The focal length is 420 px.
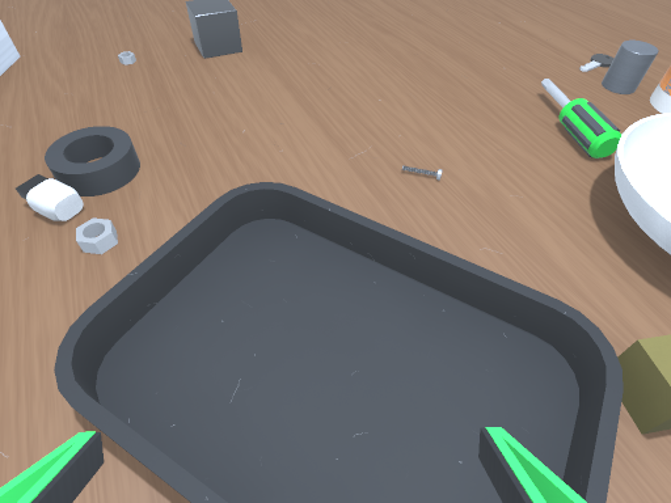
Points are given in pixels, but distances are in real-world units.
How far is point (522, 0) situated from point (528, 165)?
35.4cm

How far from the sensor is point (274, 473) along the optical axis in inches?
6.79

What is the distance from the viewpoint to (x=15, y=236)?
0.846ft

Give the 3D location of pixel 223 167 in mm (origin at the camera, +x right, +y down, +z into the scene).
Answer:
(-82, -62, 306)

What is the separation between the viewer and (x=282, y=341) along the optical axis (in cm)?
21.2

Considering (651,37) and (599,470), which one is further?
(651,37)

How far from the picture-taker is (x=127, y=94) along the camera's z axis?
368mm

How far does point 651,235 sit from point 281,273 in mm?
212

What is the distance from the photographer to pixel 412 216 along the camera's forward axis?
0.277m

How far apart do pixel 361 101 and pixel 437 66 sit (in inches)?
4.12

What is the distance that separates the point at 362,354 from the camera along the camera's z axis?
20.8 cm

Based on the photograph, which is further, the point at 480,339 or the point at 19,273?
the point at 19,273

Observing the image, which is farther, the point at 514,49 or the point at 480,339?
the point at 514,49

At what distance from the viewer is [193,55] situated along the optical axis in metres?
0.419

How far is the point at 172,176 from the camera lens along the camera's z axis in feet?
0.978

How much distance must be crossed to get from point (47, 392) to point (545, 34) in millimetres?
555

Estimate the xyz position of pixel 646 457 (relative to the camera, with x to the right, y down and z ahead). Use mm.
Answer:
(135, 90, 182)
